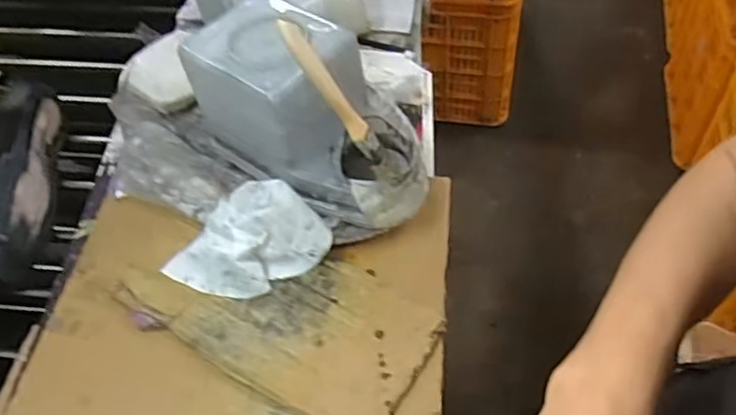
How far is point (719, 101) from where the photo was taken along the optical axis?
4.325 ft

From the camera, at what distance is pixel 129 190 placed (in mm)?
568

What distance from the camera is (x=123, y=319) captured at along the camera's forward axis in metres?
0.506

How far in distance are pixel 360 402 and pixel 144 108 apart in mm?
376

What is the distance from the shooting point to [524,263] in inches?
53.49

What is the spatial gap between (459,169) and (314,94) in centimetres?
112.4

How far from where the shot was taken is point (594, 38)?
1.787m

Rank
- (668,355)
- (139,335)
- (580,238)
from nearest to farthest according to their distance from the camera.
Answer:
1. (668,355)
2. (139,335)
3. (580,238)

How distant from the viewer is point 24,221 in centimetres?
59.7

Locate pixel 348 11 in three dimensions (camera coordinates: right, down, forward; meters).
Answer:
(-0.020, -0.220, 0.726)

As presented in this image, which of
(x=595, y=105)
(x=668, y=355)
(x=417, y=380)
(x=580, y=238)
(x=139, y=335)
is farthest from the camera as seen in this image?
(x=595, y=105)

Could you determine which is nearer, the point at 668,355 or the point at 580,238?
the point at 668,355

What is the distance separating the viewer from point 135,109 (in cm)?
63.6

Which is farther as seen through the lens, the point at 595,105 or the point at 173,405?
the point at 595,105

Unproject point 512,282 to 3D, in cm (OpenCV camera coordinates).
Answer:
(32.4, 16.6, 134.2)

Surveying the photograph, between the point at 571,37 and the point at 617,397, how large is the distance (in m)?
1.639

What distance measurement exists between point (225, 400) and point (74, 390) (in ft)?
0.383

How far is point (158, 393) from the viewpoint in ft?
1.531

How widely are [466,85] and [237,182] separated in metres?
1.103

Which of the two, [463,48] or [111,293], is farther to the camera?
[463,48]

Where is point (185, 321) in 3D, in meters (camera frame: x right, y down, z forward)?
(-0.143, 0.091, 0.496)

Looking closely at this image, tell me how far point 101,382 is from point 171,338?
0.194 ft

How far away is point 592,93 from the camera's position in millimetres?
1733
